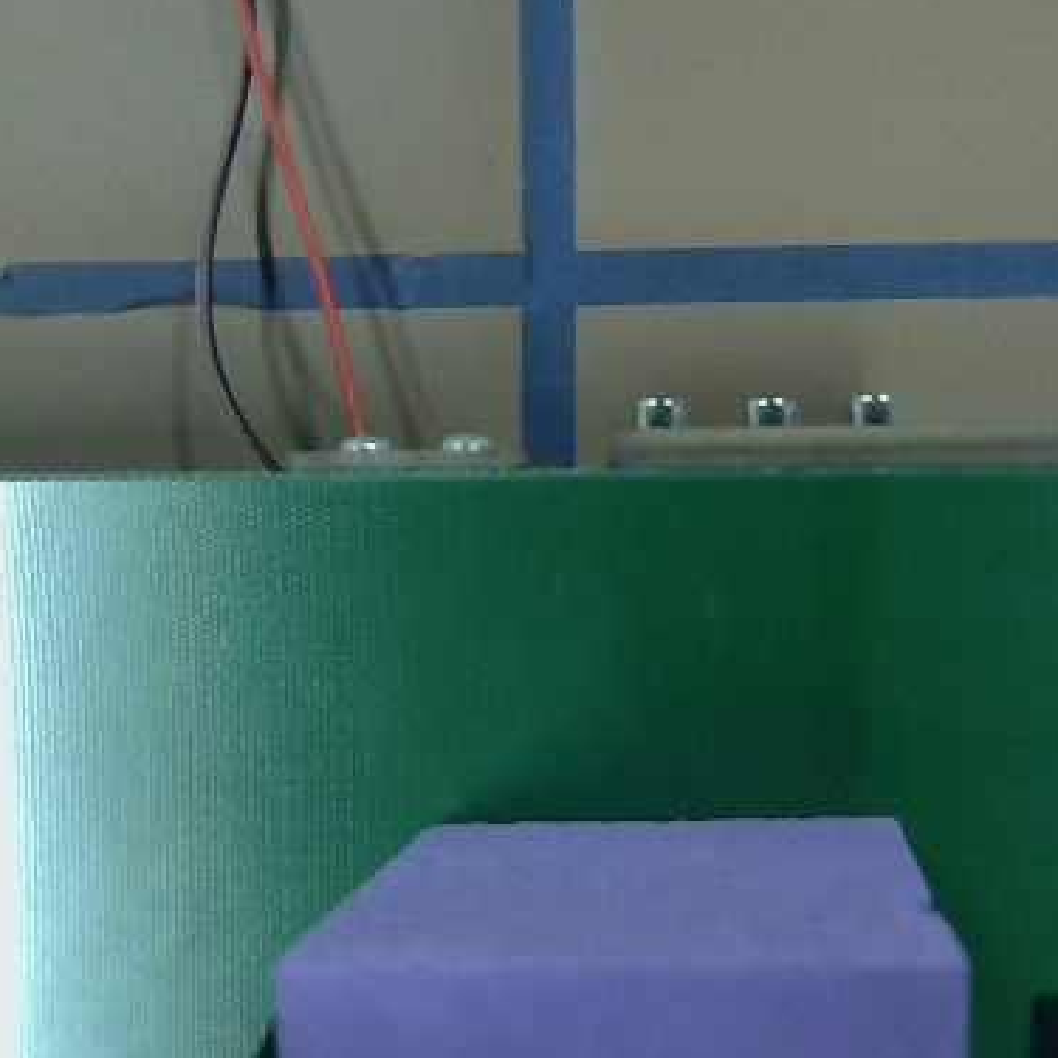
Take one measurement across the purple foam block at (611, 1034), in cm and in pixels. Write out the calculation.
Actual span ≈ 6.6 cm
Opposite edges: (280, 1034), (966, 1034)
Span in the image = 966 − 280 = 686 px
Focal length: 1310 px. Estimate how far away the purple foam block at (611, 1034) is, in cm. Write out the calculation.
Distance = focal length × actual span / span in the image = 1310 × 6.6 / 686 = 12.6 cm
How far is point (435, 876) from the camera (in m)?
0.153
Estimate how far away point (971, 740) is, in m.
0.166
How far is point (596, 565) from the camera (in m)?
0.170
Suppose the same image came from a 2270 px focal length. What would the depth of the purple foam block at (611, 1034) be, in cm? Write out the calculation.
Distance = focal length × actual span / span in the image = 2270 × 6.6 / 686 = 21.8 cm
